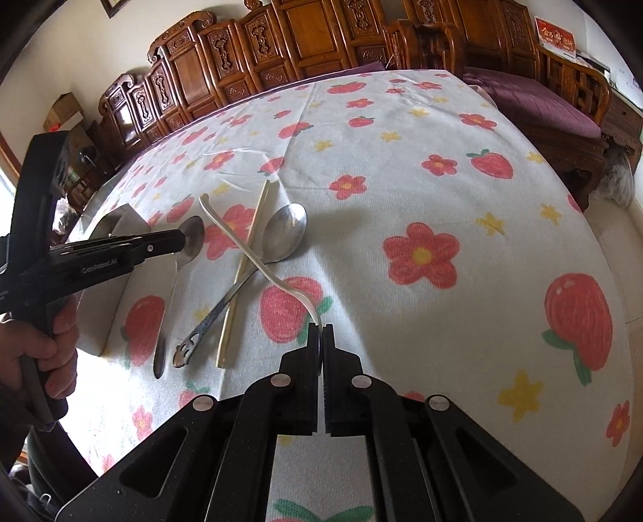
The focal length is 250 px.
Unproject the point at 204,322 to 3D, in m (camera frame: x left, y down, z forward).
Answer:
(0.091, 0.041, 0.178)

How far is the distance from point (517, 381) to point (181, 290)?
275mm

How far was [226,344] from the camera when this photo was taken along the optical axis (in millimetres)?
165

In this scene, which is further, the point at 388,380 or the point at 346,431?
the point at 388,380

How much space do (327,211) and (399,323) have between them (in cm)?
11.4

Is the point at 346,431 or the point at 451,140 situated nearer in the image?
the point at 346,431

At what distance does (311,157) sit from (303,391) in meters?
0.256

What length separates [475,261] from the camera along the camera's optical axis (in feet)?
0.483

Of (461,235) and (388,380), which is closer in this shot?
(388,380)

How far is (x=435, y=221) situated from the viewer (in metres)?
0.174

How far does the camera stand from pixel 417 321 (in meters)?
0.140

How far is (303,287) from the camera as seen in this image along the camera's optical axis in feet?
0.573

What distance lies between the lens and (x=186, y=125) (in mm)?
1101

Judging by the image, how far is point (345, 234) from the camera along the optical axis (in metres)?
0.190

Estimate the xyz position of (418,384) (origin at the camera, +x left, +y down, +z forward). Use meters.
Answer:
(-0.055, 0.063, 0.120)

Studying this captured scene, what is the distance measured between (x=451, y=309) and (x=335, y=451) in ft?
0.356

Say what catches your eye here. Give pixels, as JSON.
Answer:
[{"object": "purple-cushioned bench", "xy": [547, 100]}]

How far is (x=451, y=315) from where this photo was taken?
0.441ft
